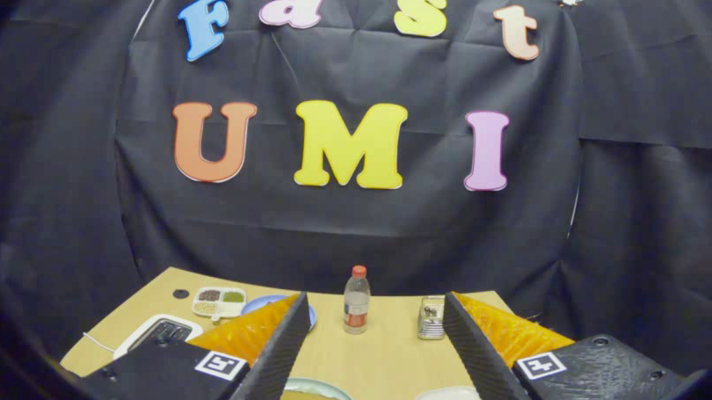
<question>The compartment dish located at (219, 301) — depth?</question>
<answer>around 0.708 metres</answer>
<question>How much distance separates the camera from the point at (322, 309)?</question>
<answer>around 0.780 metres</answer>
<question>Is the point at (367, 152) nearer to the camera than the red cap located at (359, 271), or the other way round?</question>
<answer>the red cap located at (359, 271)</answer>
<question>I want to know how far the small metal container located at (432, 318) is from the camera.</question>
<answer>around 0.648 metres</answer>
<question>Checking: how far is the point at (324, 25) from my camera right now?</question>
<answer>around 0.794 metres</answer>
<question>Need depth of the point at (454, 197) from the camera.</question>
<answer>around 0.924 metres</answer>
